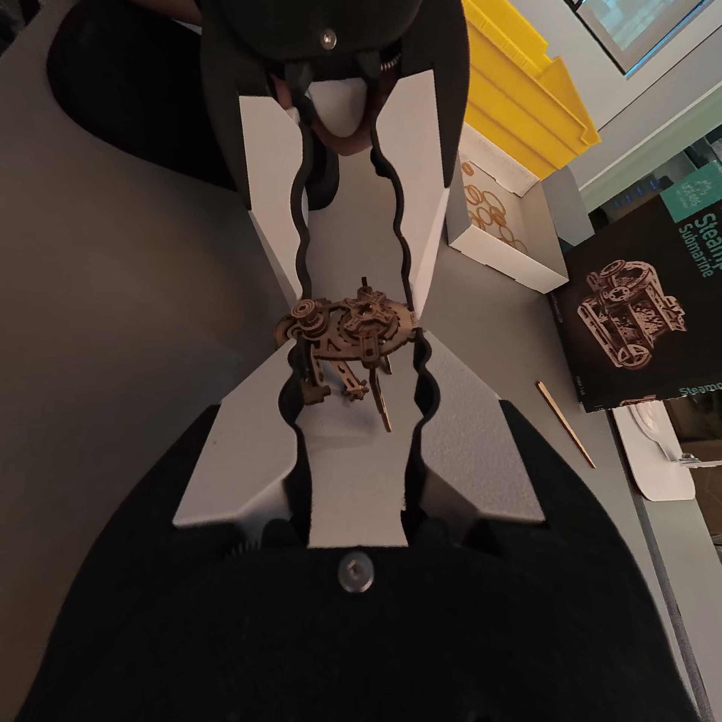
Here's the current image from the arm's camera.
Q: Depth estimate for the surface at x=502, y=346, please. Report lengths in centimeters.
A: 31.4 cm
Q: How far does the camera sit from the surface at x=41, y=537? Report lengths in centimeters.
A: 11.8 cm
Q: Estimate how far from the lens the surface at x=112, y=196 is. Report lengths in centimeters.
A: 17.5 cm
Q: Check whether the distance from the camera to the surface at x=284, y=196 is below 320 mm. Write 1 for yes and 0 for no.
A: 1
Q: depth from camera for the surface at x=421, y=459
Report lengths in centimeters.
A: 7.4 cm
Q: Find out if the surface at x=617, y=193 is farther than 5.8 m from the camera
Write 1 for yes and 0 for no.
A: 0
